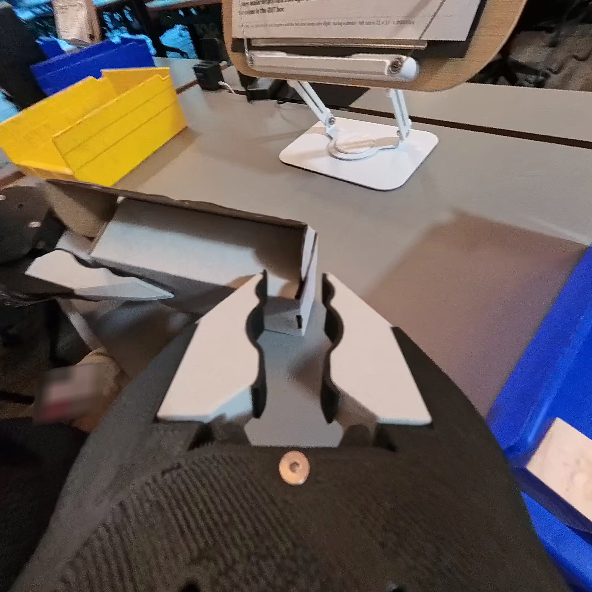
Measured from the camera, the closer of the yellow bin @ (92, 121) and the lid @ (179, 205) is the lid.
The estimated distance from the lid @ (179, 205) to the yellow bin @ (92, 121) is 423mm.
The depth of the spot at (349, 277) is 281mm.
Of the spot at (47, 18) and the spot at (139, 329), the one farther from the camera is the spot at (47, 18).
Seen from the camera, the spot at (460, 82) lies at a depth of 225mm.
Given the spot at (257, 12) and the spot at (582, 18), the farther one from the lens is the spot at (582, 18).
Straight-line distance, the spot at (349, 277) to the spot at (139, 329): 248mm.
